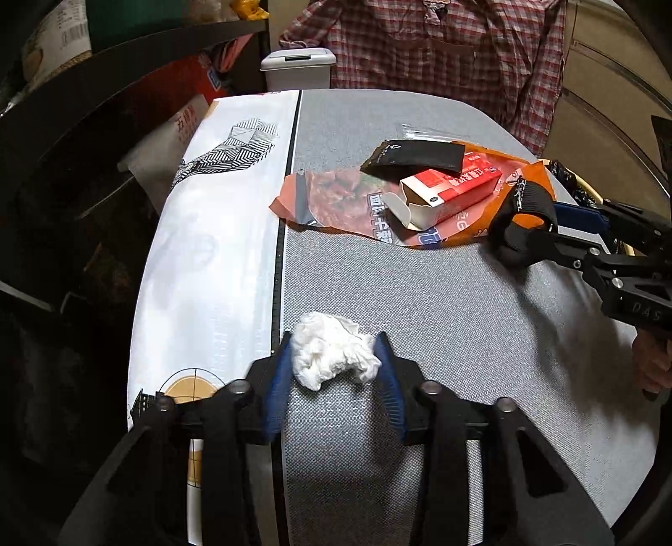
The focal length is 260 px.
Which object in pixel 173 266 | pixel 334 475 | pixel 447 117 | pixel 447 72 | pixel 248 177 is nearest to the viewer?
pixel 334 475

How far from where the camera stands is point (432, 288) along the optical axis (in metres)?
0.152

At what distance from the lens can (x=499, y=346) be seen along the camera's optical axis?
13.0 cm

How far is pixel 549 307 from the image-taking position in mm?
145

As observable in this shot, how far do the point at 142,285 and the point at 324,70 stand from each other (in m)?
0.649

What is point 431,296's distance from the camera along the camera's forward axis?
0.489ft

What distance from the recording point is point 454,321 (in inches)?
5.52

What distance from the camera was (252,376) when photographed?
0.085 metres

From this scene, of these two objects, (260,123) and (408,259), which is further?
(260,123)

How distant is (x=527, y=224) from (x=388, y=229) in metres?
0.130

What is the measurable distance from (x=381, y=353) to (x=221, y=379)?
82 mm

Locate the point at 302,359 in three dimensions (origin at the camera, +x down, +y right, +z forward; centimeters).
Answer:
(3.8, -1.5, 10.9)

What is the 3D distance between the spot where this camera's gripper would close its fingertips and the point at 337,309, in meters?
0.019

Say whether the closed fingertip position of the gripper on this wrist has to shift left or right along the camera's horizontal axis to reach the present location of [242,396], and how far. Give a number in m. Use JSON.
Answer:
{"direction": "left", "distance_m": 0.030}

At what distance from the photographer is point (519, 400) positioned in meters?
0.110

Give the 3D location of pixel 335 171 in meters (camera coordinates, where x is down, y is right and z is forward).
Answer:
(-0.089, -0.001, 0.214)

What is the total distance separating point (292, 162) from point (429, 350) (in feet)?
0.631

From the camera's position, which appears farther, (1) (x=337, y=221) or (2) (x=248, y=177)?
(2) (x=248, y=177)

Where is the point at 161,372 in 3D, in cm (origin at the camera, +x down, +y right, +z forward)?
(5.6, -9.9, 11.4)

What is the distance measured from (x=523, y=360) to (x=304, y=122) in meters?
0.322

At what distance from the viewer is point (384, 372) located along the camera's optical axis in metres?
0.097

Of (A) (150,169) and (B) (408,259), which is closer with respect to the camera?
(B) (408,259)

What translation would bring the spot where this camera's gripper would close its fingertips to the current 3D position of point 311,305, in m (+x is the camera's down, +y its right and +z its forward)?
(-0.016, -0.014, 0.012)

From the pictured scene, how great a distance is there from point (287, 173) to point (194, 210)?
0.086m

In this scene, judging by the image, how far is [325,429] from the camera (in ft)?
0.348

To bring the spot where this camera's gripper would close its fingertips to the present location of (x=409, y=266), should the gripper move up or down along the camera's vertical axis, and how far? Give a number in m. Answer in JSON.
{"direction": "up", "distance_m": 0.039}

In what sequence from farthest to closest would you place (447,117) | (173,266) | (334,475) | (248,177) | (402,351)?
(447,117) > (248,177) > (173,266) > (402,351) > (334,475)
